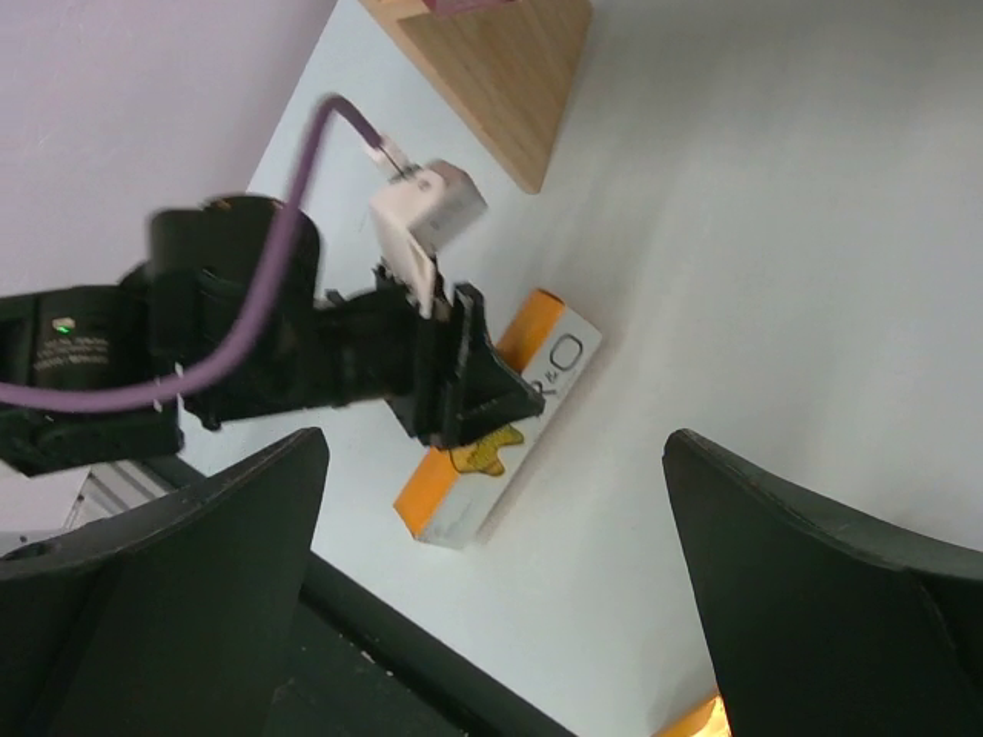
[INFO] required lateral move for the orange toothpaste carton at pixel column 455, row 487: left
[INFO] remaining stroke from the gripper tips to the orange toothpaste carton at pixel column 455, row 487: 10 centimeters
